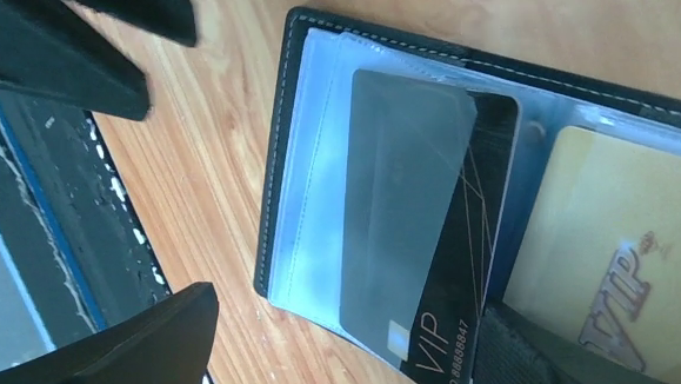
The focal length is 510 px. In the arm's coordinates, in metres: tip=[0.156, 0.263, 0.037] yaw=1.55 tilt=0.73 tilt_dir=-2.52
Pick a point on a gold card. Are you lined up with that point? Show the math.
Gold card: pixel (675, 247)
Going straight down, the gripper lands at: (352, 281)
Error right in the image ≈ 0.082 m
Error up in the image ≈ 0.027 m
Image right, in the arm's axes = (cos(yaw), sin(yaw)) = (cos(1.55), sin(1.55)) = (0.021, 1.000)
Image up, in the arm's axes = (-sin(yaw), cos(yaw)) = (-1.000, 0.021)
Move = error right × image right + error up × image up = 0.082 × (0.021, 1.000) + 0.027 × (-1.000, 0.021) = (-0.025, 0.083) m
New position = tip + move = (0.156, 0.263) + (-0.025, 0.083) = (0.131, 0.346) m
Distance to move = √((-0.025)² + 0.083²) = 0.087 m
Lined up (within 0.02 m)? 0.087 ≥ 0.02, so no
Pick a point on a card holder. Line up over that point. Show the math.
Card holder: pixel (561, 100)
Going straight down, the gripper lands at: (352, 281)
Error right in the image ≈ 0.055 m
Error up in the image ≈ 0.057 m
Image right, in the arm's axes = (cos(yaw), sin(yaw)) = (cos(1.55), sin(1.55)) = (0.021, 1.000)
Image up, in the arm's axes = (-sin(yaw), cos(yaw)) = (-1.000, 0.021)
Move = error right × image right + error up × image up = 0.055 × (0.021, 1.000) + 0.057 × (-1.000, 0.021) = (-0.056, 0.056) m
New position = tip + move = (0.156, 0.263) + (-0.056, 0.056) = (0.100, 0.319) m
Distance to move = √((-0.056)² + 0.056²) = 0.079 m
Already lined up (within 0.02 m)? 0.079 ≥ 0.02, so no
